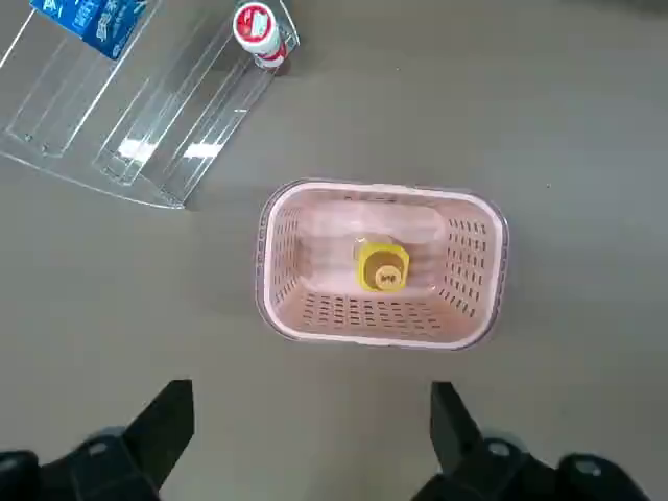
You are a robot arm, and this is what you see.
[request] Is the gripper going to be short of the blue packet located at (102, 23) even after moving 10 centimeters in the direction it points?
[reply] yes
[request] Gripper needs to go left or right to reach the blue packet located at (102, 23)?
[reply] left
